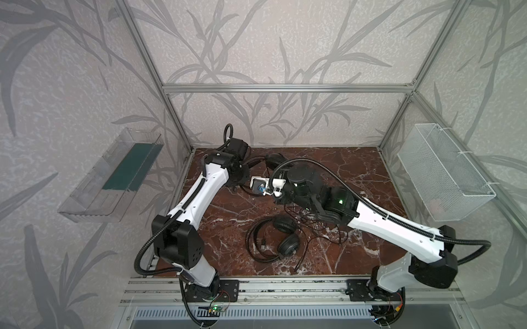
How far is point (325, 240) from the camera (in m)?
0.869
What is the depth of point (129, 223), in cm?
78.2
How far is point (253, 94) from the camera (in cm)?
100.9
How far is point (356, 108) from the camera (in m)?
1.078
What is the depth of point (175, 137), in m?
1.133
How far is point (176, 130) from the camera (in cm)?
113.3
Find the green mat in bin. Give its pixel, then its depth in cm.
(136, 165), 66.5 cm
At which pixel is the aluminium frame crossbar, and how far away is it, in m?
(168, 89), 0.956 m
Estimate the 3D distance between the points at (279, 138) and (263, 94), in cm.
30.1
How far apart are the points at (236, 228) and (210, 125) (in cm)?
59.7
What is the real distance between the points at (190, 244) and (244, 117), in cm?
80.9
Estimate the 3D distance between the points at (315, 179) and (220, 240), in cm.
62.7
